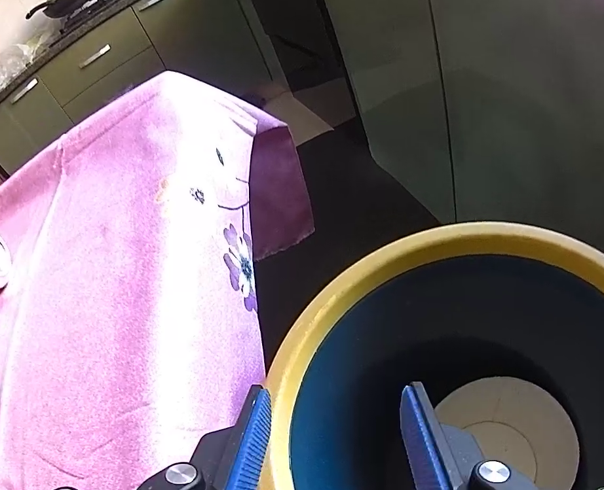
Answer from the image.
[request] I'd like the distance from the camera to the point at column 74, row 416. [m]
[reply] About 0.18m from the camera.
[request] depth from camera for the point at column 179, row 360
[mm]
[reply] Around 176mm.
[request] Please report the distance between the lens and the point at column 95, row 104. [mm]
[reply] Looks like 1486mm.
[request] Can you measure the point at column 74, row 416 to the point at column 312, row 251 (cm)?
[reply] I get 89cm.
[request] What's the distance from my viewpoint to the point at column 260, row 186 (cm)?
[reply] Roughly 52cm.
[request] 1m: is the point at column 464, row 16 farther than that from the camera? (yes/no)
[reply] no
